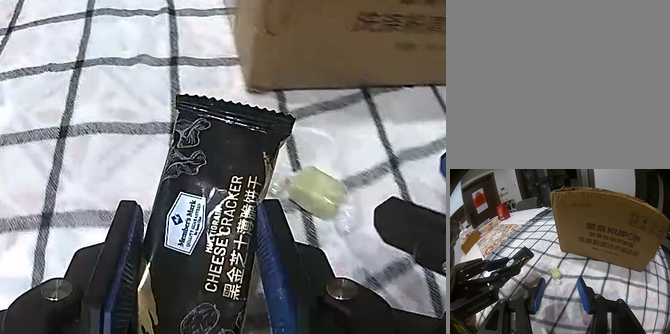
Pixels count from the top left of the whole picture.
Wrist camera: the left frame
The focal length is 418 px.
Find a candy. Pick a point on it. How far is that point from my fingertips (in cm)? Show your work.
Where the fingertips would meet: pixel (197, 215), depth ~ 13.1 cm
Candy: pixel (315, 192), depth ~ 18.2 cm
Forward = object depth - fingertip depth = 18.2 - 13.1 = 5.1 cm
Right of the fingertips ~ 5.4 cm
Down from the fingertips ~ 0.4 cm
Distance = sqrt(forward**2 + right**2 + down**2) = sqrt(5.1**2 + 5.4**2 + 0.4**2) = 7.4 cm
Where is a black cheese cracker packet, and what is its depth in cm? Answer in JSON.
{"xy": [214, 236], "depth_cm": 11.3}
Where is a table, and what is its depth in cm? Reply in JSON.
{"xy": [0, 66], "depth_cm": 24.5}
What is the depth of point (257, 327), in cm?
14.9
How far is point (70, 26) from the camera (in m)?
0.274
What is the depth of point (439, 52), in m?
0.219
